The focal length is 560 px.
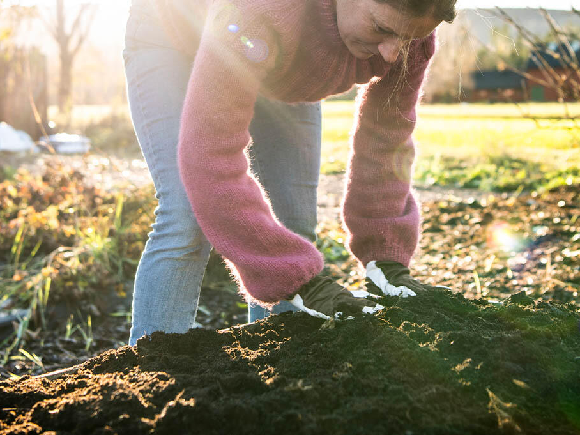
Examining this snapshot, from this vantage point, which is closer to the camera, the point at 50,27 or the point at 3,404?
the point at 3,404

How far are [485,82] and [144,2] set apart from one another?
49.0 m

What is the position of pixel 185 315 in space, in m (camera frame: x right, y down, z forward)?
(-0.32, 0.31, 1.73)

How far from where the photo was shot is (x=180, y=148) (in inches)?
57.6

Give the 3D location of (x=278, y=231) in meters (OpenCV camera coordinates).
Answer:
(-0.03, 0.04, 1.49)

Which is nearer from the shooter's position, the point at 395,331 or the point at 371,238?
the point at 395,331

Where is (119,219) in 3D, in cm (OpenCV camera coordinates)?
(-106, 1, 348)

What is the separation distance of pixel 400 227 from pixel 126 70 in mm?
1035

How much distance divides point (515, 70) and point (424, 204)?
60.6 inches

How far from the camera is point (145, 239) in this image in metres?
3.37

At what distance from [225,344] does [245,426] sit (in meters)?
0.44

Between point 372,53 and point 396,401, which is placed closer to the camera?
point 396,401

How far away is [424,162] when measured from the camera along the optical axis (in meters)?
6.94

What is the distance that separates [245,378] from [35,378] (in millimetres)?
578

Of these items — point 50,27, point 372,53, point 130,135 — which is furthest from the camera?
point 50,27

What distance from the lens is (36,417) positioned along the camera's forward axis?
3.82 feet

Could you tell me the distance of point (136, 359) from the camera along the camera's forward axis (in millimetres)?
1419

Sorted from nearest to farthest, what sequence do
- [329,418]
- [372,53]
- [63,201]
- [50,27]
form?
[329,418]
[372,53]
[63,201]
[50,27]

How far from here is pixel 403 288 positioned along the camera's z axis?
5.60ft

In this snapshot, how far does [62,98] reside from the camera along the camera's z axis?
44.2ft

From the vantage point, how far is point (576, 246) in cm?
332

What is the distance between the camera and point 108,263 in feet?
10.3

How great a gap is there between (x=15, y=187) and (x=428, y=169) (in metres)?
4.39
